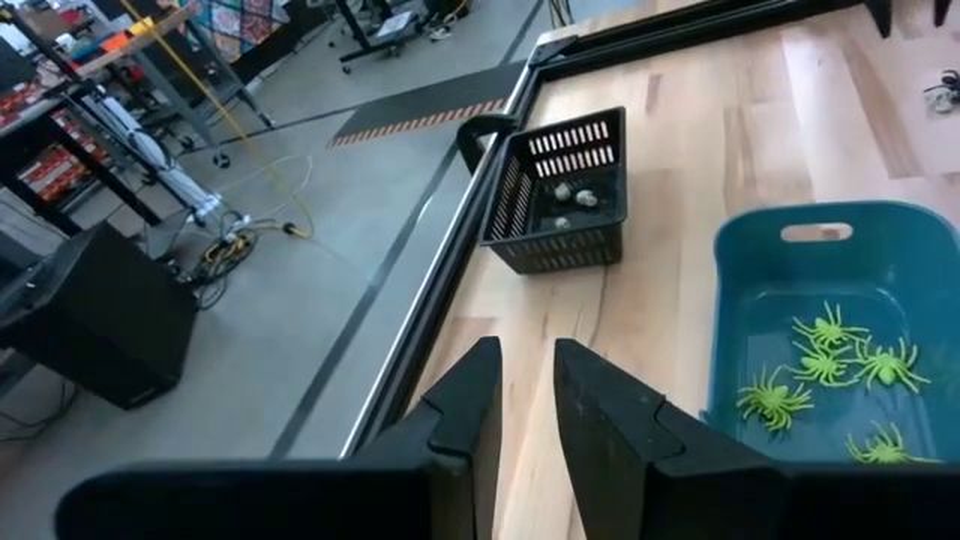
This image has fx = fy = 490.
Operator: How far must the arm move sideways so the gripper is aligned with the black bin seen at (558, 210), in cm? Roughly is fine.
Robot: 6 cm to the right
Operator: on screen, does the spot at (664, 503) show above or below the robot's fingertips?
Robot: below
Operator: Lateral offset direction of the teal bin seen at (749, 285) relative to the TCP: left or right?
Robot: right
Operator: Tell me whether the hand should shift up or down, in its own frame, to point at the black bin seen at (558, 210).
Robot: down
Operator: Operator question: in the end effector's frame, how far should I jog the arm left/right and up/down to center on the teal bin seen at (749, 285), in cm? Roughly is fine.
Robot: 15 cm to the right, then 5 cm down
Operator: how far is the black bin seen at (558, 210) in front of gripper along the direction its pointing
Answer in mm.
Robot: 339 mm
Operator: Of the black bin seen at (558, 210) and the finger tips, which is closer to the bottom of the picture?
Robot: the finger tips
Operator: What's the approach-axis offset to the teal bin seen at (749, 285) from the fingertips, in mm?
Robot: 182 mm
